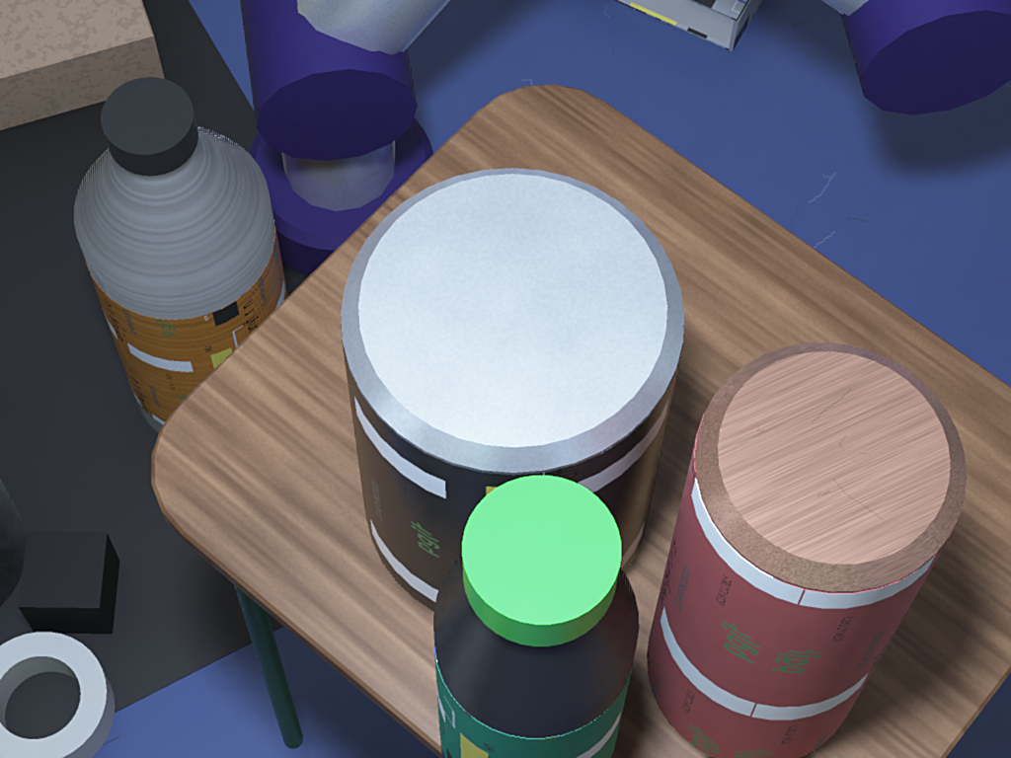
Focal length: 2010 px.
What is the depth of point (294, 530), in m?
0.525
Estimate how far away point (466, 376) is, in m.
0.422
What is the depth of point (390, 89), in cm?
73.2
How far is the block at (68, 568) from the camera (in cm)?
79.6
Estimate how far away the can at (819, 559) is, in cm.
41.3
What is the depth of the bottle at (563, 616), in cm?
41.2
